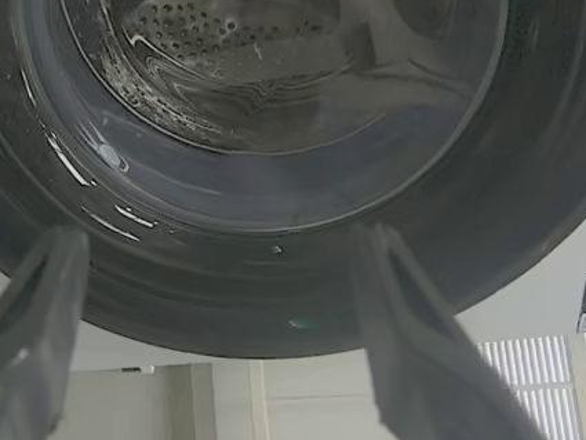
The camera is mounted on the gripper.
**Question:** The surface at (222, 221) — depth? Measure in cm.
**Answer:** 52.8 centimeters.

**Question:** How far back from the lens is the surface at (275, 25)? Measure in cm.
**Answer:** 46.9 centimeters.

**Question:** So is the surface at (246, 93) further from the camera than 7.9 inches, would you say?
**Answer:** Yep.

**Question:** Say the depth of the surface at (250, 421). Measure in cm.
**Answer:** 212.3 centimeters.

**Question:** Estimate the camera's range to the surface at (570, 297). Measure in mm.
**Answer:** 572 millimeters.

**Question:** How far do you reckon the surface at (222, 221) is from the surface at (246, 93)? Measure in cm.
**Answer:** 10.2 centimeters.

